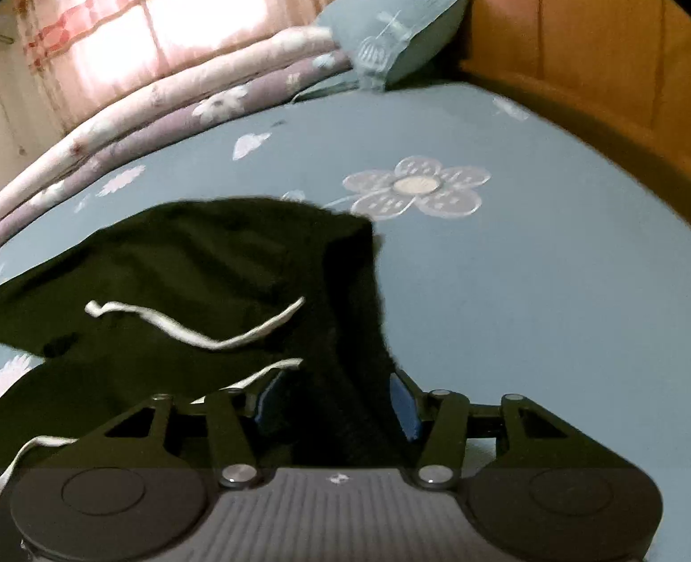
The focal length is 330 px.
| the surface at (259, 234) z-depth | 28 centimetres |
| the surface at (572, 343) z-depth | 17 centimetres |
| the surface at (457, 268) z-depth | 24 centimetres |
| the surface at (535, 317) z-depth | 19 centimetres |
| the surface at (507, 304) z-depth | 20 centimetres |
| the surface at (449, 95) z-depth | 59 centimetres |
